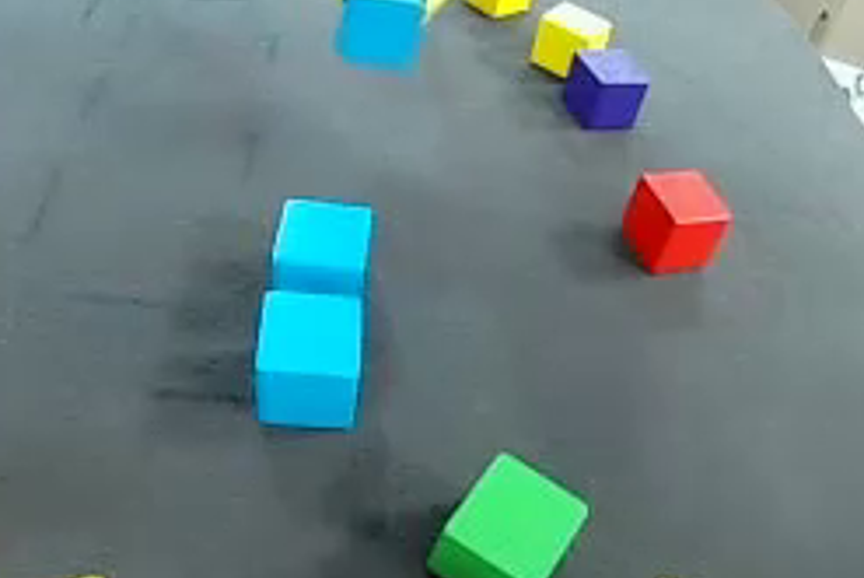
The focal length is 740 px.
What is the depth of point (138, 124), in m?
0.318
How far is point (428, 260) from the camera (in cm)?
28.2
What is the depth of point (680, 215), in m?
0.270
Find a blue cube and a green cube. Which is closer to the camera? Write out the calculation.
Blue cube: pixel (309, 334), depth ≈ 21.7 cm
Green cube: pixel (501, 544), depth ≈ 18.2 cm
Depths: 18.2 < 21.7
Answer: green cube
